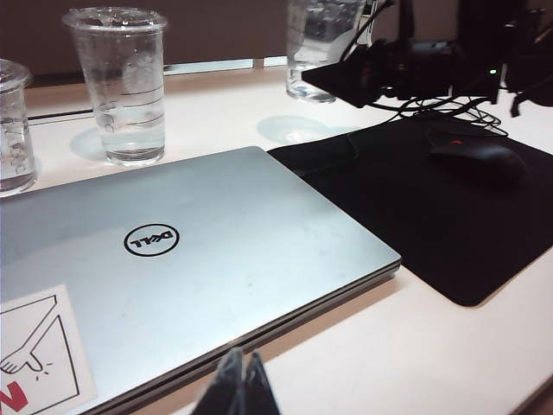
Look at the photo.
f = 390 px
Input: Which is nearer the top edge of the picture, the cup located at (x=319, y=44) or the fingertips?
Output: the cup located at (x=319, y=44)
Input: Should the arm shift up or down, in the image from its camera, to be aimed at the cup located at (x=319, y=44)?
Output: up
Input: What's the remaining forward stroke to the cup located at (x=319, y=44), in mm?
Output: 385 millimeters
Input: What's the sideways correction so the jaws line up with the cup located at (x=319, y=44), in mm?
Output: right 43 millimeters
